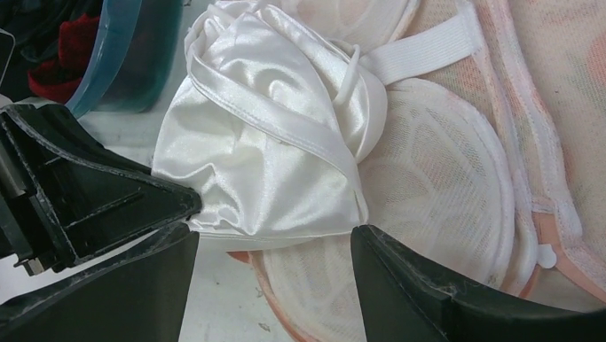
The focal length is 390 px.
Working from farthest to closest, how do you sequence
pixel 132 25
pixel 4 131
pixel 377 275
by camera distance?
1. pixel 132 25
2. pixel 4 131
3. pixel 377 275

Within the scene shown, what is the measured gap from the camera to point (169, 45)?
0.365 metres

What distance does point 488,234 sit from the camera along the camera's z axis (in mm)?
180

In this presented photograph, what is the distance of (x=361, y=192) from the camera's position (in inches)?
7.72

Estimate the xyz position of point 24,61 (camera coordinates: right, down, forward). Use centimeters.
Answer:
(-26.7, -10.5, 35.2)

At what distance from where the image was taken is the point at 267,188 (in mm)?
207

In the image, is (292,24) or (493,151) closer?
(493,151)

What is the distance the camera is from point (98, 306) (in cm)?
7.0

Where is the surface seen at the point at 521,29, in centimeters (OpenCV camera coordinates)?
(10.8, -7.0, 19.9)

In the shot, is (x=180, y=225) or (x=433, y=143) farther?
(x=433, y=143)

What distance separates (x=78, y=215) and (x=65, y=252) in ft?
0.074

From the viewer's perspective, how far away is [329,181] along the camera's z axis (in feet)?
0.662

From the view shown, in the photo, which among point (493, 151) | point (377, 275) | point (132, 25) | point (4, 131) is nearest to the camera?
point (377, 275)

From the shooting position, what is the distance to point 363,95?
204 millimetres

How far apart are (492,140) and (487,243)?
0.047m

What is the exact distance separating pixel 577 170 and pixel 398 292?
13.4 centimetres

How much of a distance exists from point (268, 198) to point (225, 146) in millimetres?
45

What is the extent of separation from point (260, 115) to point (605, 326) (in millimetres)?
177

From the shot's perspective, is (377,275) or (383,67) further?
(383,67)

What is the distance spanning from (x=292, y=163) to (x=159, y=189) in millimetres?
86

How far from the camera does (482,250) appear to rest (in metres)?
0.181

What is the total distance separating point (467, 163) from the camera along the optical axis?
0.637 feet

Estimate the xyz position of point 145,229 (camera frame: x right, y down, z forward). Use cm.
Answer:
(-9.5, 3.6, 22.6)
